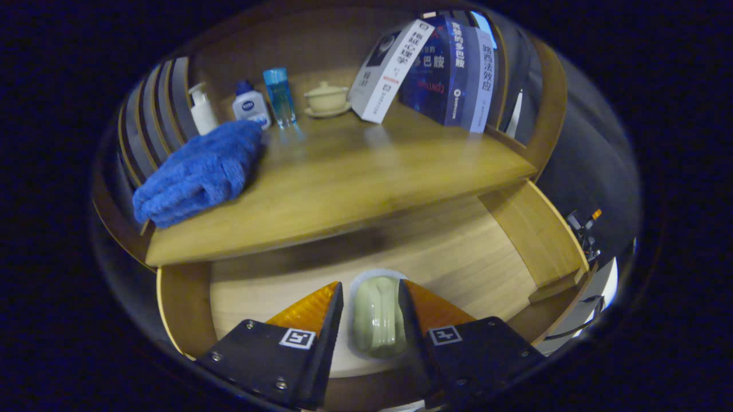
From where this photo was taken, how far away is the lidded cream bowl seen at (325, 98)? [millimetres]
Depth: 248 mm.
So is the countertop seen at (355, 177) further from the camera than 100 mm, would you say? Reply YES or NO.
YES
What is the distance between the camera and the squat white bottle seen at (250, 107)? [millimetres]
I'd estimate 234 mm.
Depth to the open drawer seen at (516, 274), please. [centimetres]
It's about 19.0 cm away.
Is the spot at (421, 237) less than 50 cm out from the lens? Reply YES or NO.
YES
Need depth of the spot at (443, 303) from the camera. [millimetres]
Maybe 99 mm.
